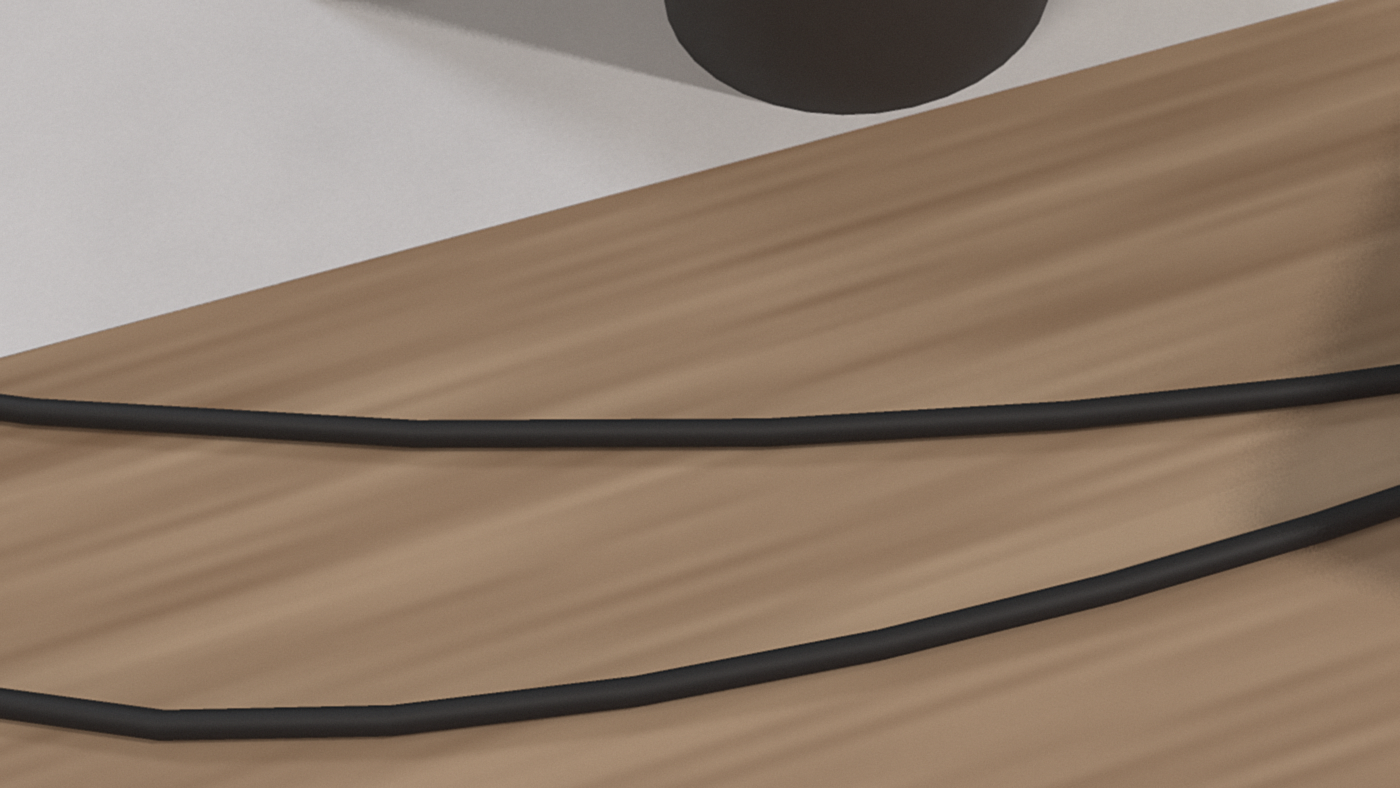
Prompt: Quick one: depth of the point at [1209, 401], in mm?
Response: 219 mm

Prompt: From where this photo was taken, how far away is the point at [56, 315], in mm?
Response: 249 mm

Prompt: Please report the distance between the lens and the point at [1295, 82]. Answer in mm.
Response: 254 mm

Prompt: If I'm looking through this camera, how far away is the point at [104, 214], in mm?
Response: 260 mm

